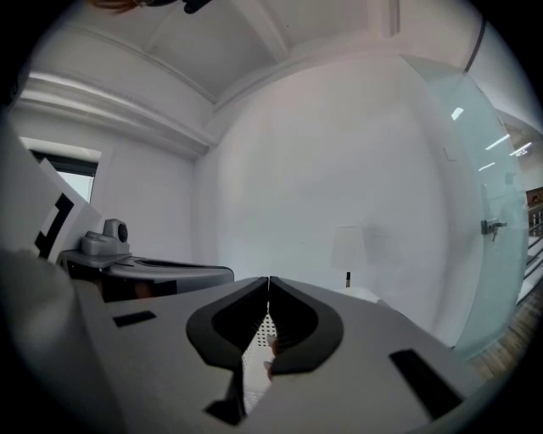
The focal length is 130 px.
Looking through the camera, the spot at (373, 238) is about 22.4in away.
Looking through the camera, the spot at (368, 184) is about 23.2in away.
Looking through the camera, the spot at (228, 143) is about 44.4in away.
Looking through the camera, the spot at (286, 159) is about 32.7in away.
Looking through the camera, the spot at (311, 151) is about 29.4in away.
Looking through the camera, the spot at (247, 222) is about 37.9in away.
